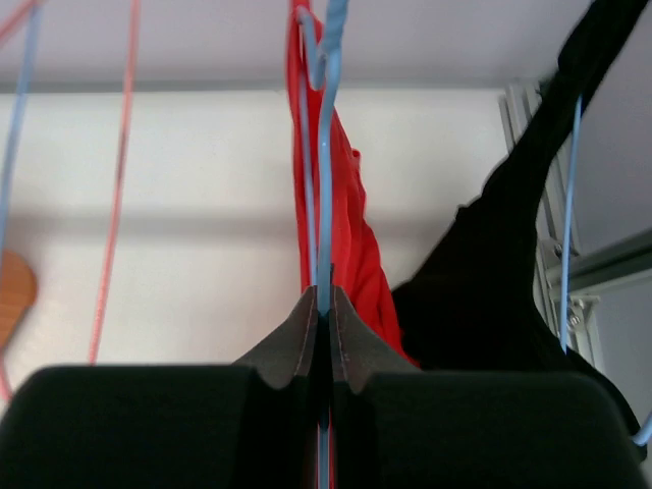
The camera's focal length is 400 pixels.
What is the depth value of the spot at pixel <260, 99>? About 0.640 m.
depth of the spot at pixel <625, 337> 0.463 m from the camera.
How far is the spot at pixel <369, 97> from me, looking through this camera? Around 0.639 m.
